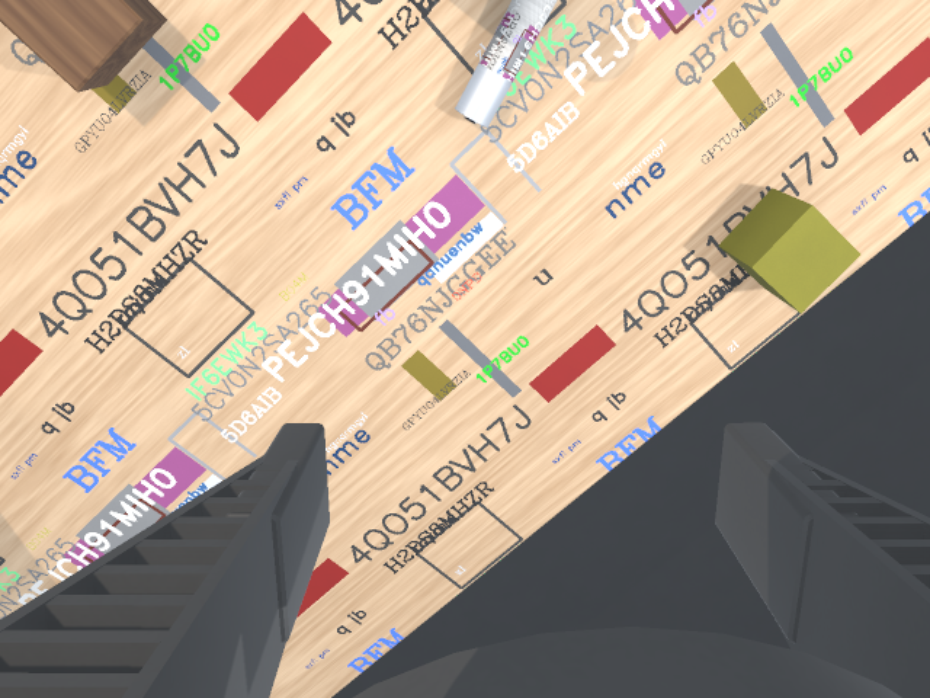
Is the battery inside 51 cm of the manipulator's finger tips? Yep.
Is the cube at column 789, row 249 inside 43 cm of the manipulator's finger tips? Yep.
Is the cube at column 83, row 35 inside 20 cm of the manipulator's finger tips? Nope.
